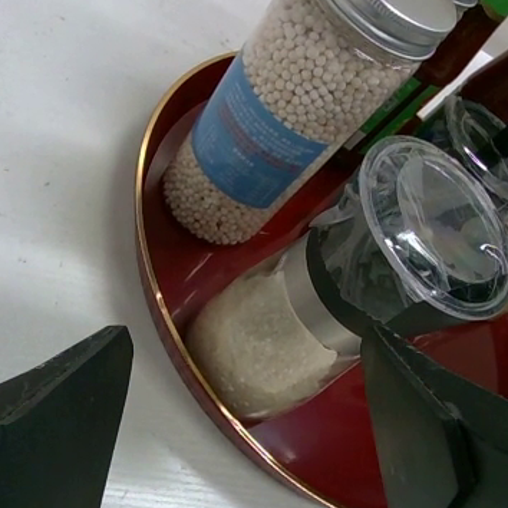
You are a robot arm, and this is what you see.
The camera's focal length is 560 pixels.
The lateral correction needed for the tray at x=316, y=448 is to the right.
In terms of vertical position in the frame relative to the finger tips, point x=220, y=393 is further down.
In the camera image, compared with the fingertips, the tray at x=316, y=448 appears lower.
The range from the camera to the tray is 27 centimetres.
